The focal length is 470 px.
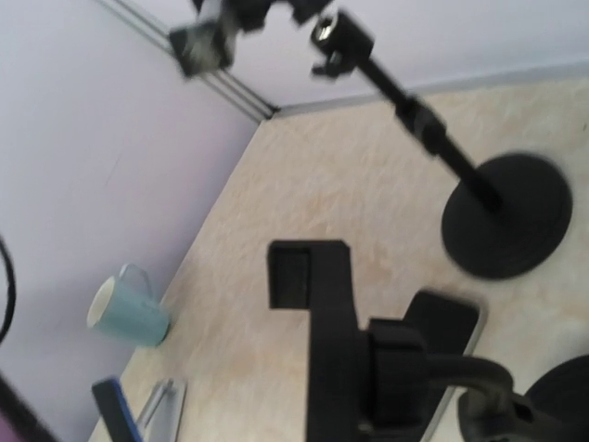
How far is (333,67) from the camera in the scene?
245 millimetres

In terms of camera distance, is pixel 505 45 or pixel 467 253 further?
pixel 505 45

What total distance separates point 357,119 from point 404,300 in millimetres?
298

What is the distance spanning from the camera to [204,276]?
72.3 cm

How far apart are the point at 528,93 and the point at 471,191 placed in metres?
0.151

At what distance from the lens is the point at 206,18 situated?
20.5 centimetres

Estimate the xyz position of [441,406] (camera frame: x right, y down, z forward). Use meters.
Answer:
(0.106, 0.134, 0.322)

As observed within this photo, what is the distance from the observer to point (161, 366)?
68.0 cm

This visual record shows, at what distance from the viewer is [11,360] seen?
708mm

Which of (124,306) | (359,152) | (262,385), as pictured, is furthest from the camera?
(124,306)

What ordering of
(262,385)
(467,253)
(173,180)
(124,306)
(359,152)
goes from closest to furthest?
(467,253), (262,385), (359,152), (124,306), (173,180)

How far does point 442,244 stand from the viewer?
1.342 ft

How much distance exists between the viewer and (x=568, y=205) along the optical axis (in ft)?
1.060

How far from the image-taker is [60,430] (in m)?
0.755

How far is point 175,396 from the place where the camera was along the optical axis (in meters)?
0.592

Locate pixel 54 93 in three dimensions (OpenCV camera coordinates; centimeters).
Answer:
(-39.7, -21.1, 71.6)

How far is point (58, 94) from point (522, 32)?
684 mm

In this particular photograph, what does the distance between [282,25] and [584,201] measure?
0.447 metres

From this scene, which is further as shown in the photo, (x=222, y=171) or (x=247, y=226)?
(x=222, y=171)

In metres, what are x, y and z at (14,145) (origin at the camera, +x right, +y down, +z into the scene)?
(-0.450, -0.122, 0.688)

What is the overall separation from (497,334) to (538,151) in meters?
0.162

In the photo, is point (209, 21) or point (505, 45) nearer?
point (209, 21)

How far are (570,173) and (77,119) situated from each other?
0.718 m
